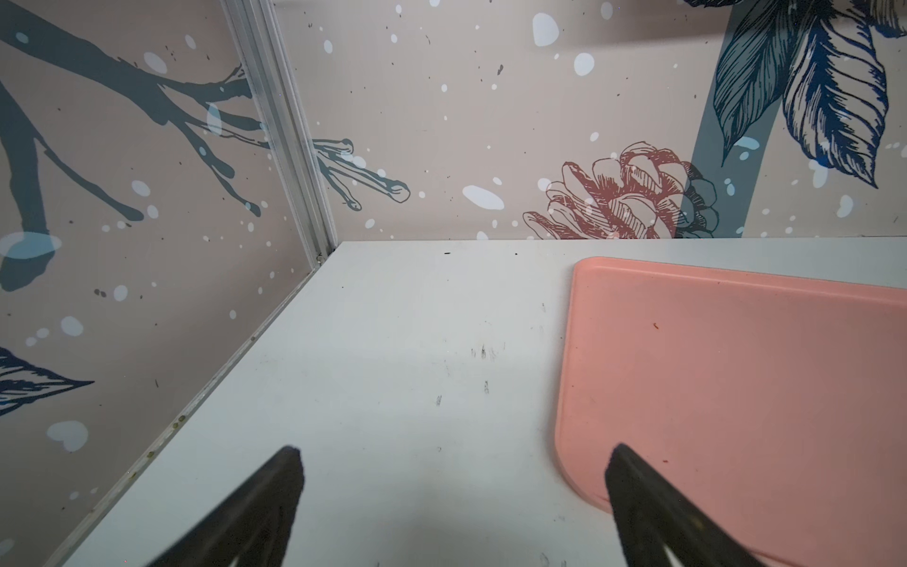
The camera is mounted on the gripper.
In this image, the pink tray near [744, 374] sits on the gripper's right.
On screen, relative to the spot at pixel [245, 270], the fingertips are lower.
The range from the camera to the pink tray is 25 cm.
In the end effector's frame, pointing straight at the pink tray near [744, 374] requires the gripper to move down.
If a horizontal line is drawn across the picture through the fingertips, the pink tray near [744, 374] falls above it.
